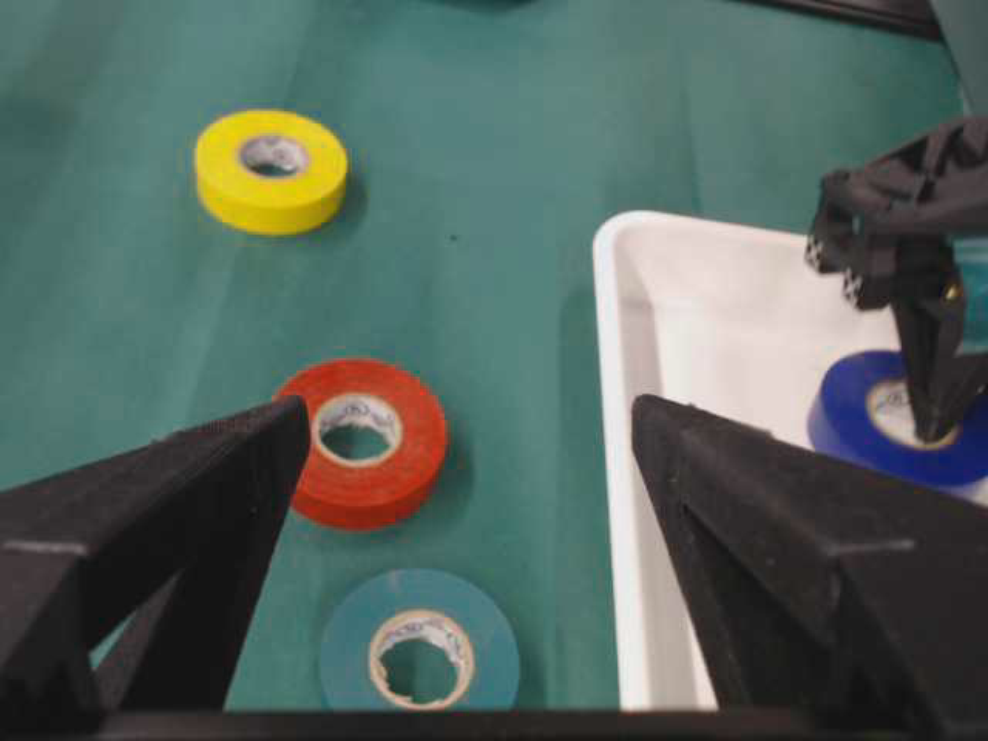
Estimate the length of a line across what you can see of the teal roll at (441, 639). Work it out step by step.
Actual size ≈ 6.8 cm
Endpoints: (321, 639), (516, 639)
Apparent size = 516 - 321 = 195 px
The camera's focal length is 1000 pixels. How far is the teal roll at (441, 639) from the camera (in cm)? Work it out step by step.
Distance from the camera = focal length · actual size / apparent size = 1000 · 6.8 / 195 = 34.9 cm
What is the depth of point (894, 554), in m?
0.086
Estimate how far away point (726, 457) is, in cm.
11.6
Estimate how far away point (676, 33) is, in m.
0.644
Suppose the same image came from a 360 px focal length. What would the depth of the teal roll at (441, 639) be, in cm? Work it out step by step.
Distance from the camera = focal length · actual size / apparent size = 360 · 6.8 / 195 = 12.6 cm
